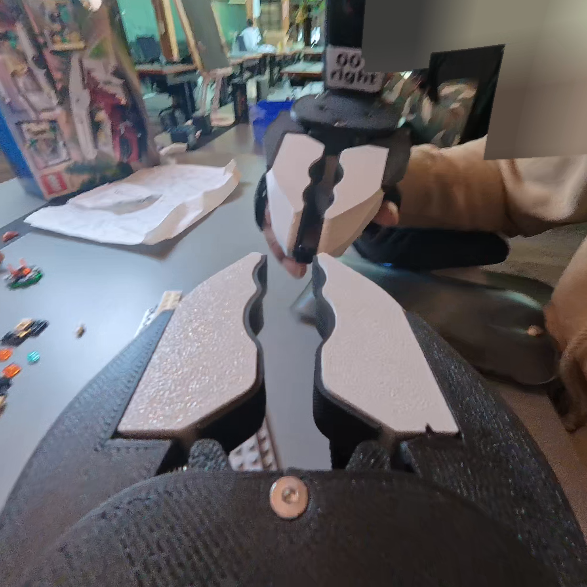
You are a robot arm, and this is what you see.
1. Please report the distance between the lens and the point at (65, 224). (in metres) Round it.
0.41 m
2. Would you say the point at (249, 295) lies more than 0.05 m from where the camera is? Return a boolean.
true
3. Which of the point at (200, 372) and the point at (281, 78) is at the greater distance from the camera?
the point at (281, 78)
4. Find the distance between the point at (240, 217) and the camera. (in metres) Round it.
0.46 m
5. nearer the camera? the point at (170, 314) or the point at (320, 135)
the point at (170, 314)
